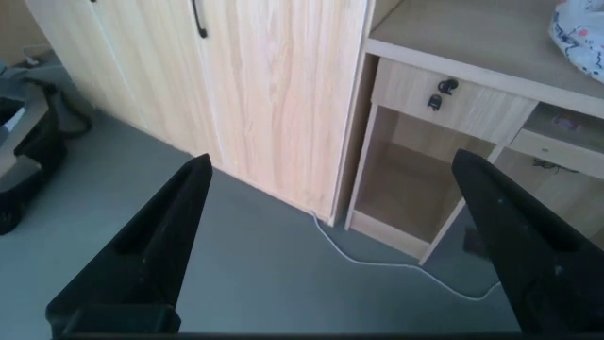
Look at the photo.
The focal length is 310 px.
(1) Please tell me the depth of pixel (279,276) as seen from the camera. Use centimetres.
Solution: It's roughly 98.1 cm from the lens.
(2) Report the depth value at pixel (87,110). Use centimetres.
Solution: Maybe 136.4 cm.
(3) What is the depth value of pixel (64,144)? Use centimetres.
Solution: It's about 117.8 cm away.
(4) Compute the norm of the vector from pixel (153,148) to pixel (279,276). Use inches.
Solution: Close to 28.0 in.
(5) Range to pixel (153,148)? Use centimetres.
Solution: Around 123.4 cm.
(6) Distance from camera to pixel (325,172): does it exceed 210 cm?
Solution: No
